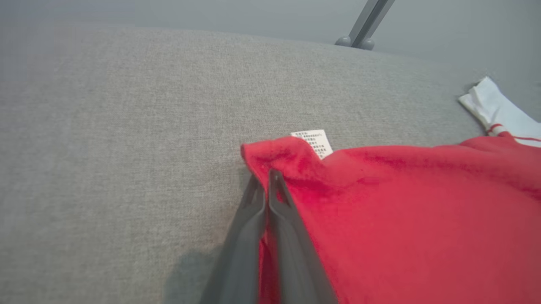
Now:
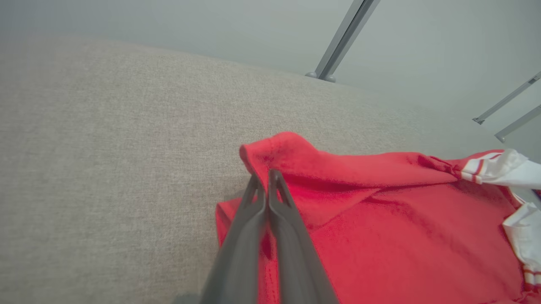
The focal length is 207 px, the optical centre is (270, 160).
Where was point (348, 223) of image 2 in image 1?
[410, 286]
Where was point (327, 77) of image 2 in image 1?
[363, 43]
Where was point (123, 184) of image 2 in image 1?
[87, 250]
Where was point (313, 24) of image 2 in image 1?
out of view
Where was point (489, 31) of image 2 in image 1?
out of view
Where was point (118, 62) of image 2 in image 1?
[96, 55]
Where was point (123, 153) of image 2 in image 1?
[89, 198]
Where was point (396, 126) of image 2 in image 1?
[466, 113]
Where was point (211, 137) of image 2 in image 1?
[212, 159]
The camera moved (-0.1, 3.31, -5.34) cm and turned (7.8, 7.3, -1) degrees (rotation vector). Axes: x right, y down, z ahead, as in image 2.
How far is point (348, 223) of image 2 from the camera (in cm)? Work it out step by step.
Same point in image 1: (410, 286)
Lens distortion: small
Without the rotation = (410, 286) rotated by (-7.8, -7.3, 1) degrees = (383, 319)
Disparity in y = 319 - 223 = 96 px
Pixels from centre = 319 - 160 = 159 px
Depth = (focal length × move down - pixels from centre × move ahead) / disparity = (207 × 3.31 - 159 × (-5.34)) / 96 = (685.17 - (-849.06)) / 96 = 1534.23 / 96 = 16.0 cm
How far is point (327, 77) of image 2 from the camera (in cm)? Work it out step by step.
Same point in image 1: (363, 43)
Lens distortion: small
Without the rotation = (363, 43) rotated by (-7.8, -7.3, 1) degrees = (330, 83)
Disparity in y = 83 - 77 = 6 px, too small to triangulate
Depth ≈ 65.5 cm
